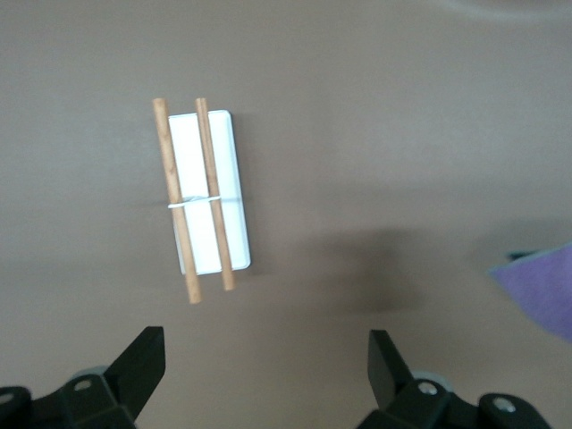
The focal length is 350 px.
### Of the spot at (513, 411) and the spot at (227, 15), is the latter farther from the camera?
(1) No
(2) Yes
(2)

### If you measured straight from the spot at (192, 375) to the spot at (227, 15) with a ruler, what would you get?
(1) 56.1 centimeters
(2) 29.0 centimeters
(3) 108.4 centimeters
(1)

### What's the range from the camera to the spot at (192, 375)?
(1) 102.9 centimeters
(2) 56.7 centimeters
(2)

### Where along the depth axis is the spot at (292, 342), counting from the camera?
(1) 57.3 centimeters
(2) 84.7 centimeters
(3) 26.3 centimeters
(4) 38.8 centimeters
(1)

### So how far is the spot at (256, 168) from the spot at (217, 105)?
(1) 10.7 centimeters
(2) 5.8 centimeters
(1)

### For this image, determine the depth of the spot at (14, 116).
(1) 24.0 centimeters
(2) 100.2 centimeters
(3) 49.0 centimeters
(3)

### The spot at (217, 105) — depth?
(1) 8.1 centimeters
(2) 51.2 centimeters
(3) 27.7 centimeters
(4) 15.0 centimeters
(2)

